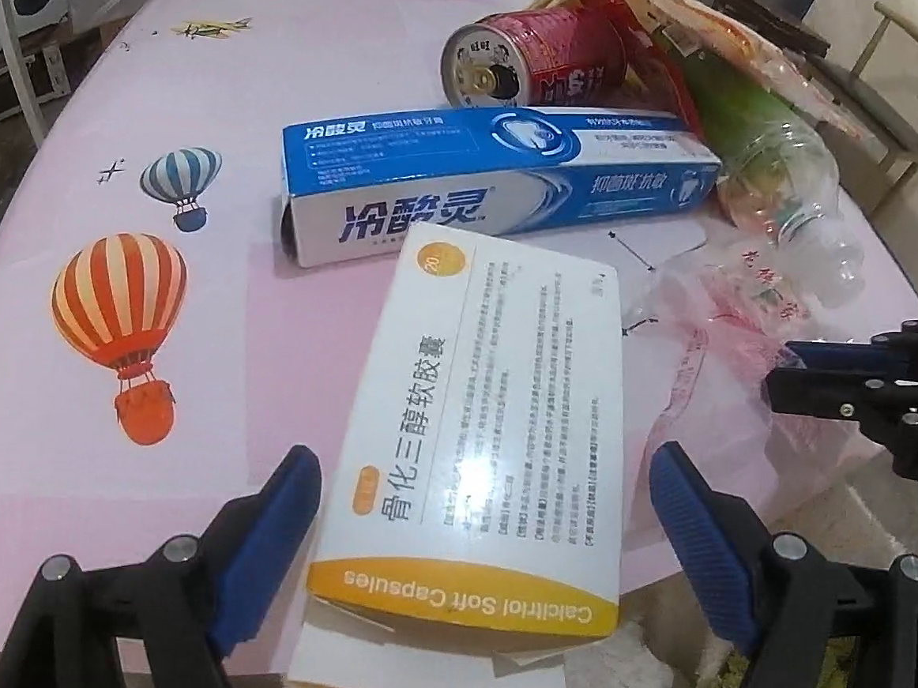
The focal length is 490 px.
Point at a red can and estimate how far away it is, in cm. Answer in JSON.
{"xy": [547, 55], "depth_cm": 19.9}
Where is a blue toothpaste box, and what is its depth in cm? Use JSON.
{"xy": [486, 170], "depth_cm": 17.2}
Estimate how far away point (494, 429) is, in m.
0.117
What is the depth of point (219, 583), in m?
0.063
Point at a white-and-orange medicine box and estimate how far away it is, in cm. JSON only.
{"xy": [477, 498], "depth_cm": 10.6}
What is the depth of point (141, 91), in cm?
22.2
